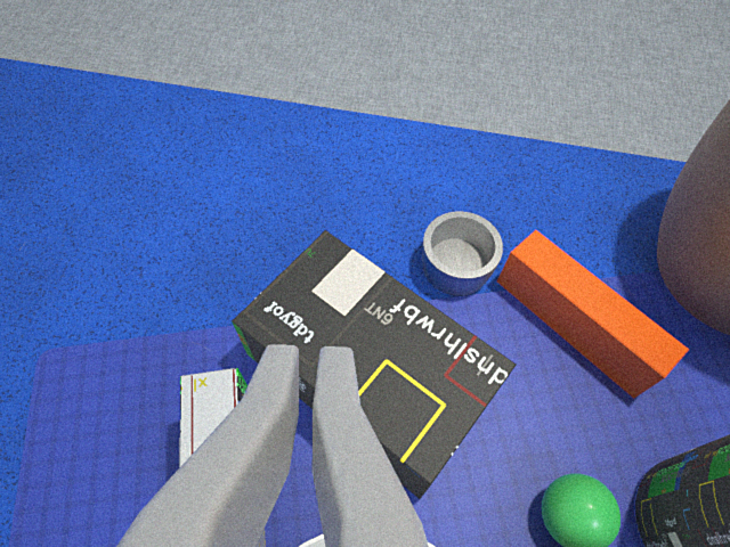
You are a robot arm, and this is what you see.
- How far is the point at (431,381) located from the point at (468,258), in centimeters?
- 12.4 cm
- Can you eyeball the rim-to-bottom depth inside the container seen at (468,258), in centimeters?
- 2.5 cm
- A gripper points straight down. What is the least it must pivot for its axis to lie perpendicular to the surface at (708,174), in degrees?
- 88 deg
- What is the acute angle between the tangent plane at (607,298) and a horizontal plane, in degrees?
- 0 deg
